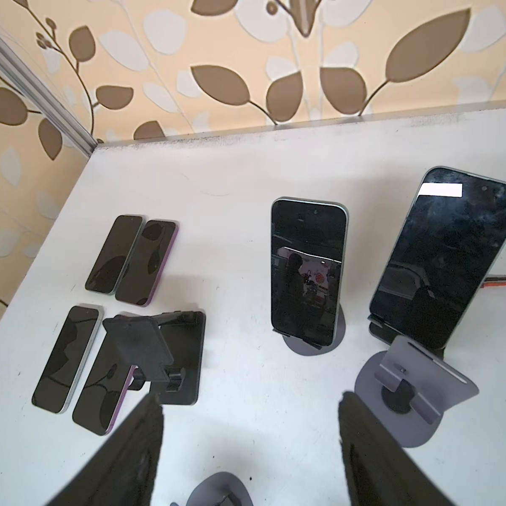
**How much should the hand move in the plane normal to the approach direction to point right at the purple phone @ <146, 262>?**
left: 18.0 centimeters / down: 15.6 centimeters

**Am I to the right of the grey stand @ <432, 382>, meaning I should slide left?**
no

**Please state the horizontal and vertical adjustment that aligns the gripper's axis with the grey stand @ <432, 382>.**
right: 14.4 centimeters / down: 9.9 centimeters

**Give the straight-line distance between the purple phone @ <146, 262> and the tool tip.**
43.9 centimeters

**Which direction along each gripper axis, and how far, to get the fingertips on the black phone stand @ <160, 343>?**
left: 9.8 centimeters / down: 14.4 centimeters / forward: 17.6 centimeters

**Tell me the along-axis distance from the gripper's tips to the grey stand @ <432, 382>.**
9.3 centimeters

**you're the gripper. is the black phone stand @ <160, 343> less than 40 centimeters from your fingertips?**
yes

